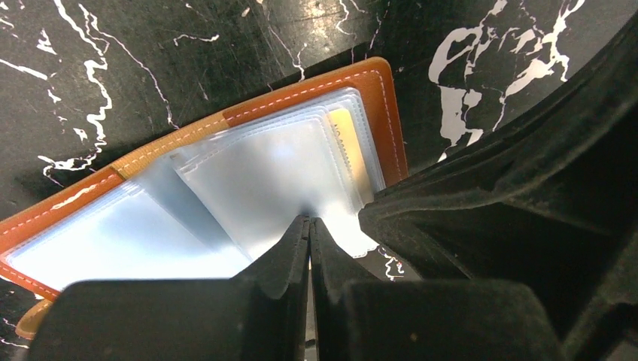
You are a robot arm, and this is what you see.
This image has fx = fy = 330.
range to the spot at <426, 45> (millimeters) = 111
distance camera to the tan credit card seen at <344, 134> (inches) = 5
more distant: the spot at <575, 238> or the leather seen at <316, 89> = leather seen at <316, 89>
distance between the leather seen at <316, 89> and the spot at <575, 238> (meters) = 0.08
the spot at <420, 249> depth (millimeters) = 114
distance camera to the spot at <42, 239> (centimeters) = 13
